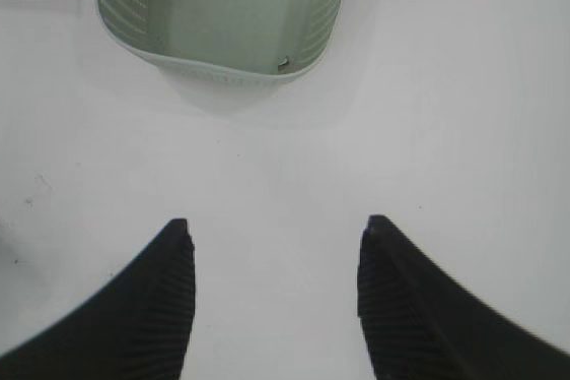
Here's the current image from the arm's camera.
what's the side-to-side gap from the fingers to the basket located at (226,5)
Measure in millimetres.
33 mm left
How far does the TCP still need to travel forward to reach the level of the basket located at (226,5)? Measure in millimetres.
about 310 mm
